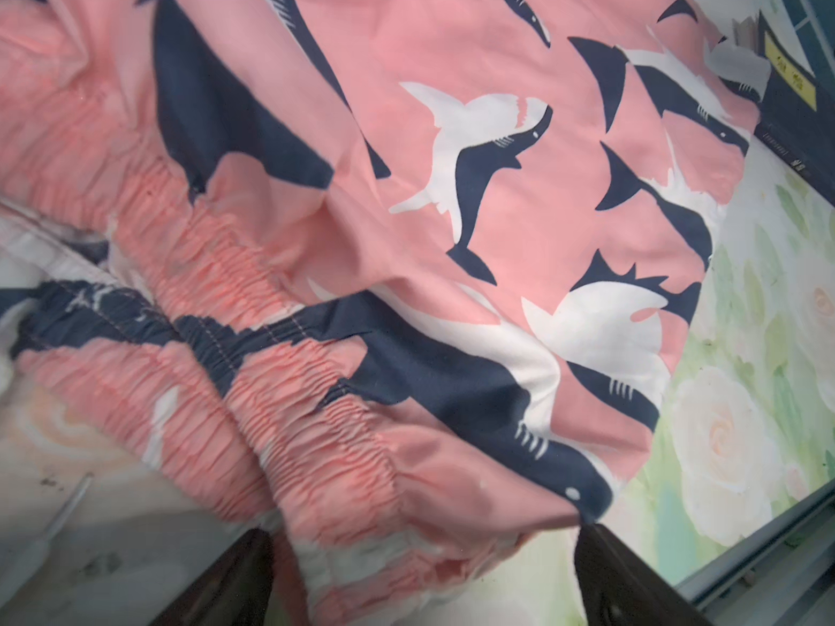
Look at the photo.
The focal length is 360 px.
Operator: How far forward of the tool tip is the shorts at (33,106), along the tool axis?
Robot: 0.029 m
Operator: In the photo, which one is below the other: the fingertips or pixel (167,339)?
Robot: the fingertips
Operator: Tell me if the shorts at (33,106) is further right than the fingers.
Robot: no
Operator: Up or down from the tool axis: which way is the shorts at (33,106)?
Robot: up
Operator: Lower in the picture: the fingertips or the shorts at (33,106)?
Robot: the fingertips
